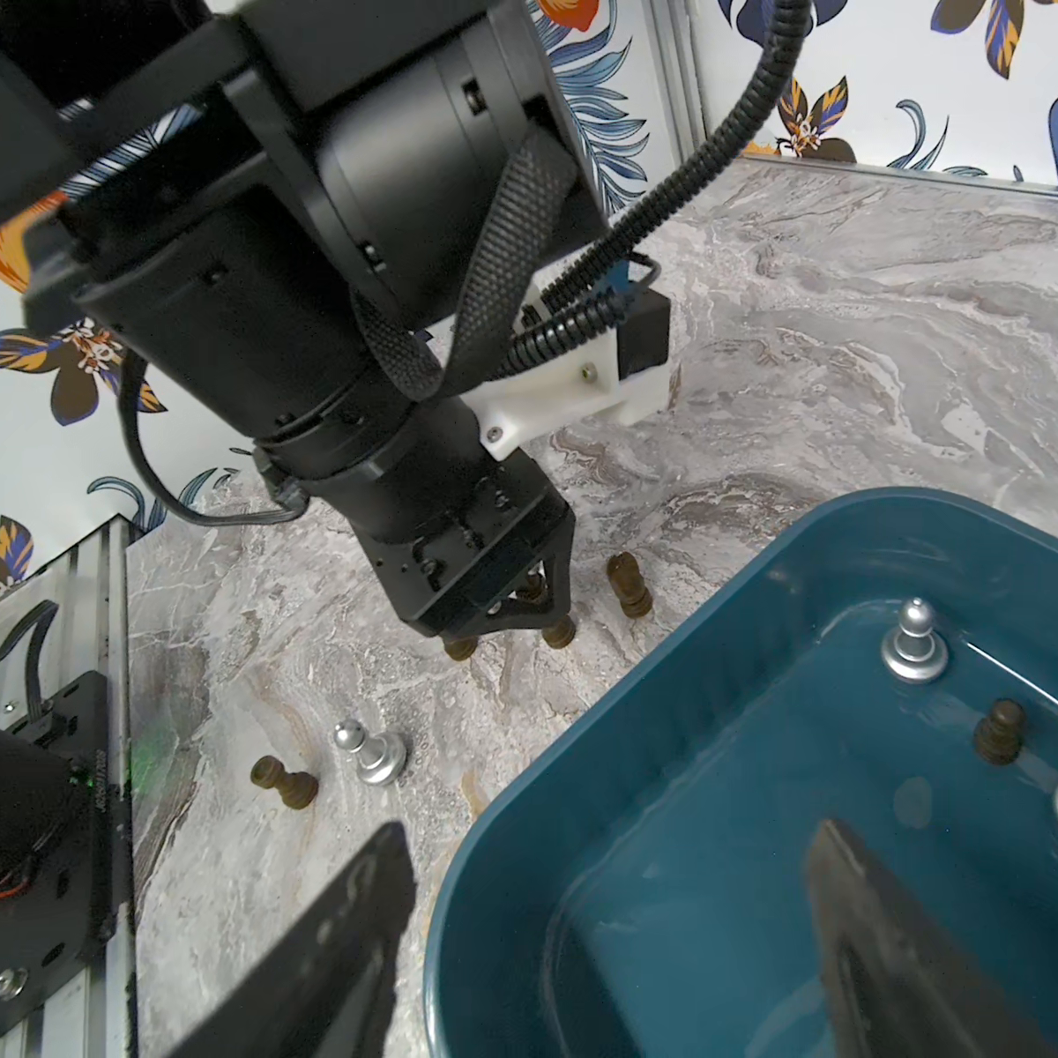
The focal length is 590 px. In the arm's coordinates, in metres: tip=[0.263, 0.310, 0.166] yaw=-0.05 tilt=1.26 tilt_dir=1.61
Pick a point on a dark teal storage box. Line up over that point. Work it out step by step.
Dark teal storage box: pixel (802, 540)
Spot straight below the gripper: (740, 1010)
Error right in the image ≈ 0.052 m
Error up in the image ≈ 0.135 m
Image right, in the arm's axes = (cos(yaw), sin(yaw)) = (cos(-0.05), sin(-0.05)) = (0.999, -0.050)
Image up, in the arm's axes = (-sin(yaw), cos(yaw)) = (0.050, 0.999)
Move = error right × image right + error up × image up = 0.052 × (0.999, -0.050) + 0.135 × (0.050, 0.999) = (0.059, 0.132) m
Goal = tip + move = (0.263, 0.310) + (0.059, 0.132) = (0.322, 0.442) m
Length of the move = √(0.059² + 0.132²) = 0.145 m
Already lined up (within 0.02 m)? 0.145 ≥ 0.02, so no
